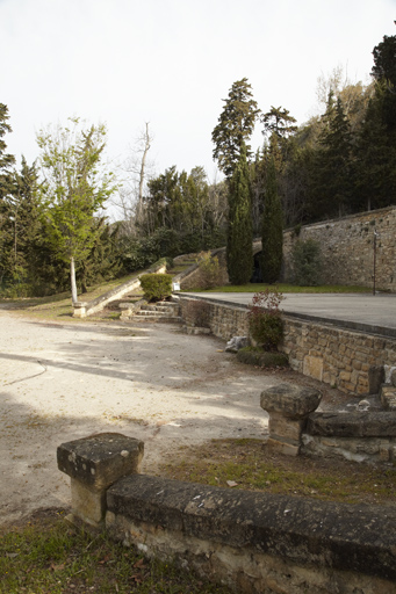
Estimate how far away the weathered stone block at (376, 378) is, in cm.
500.4
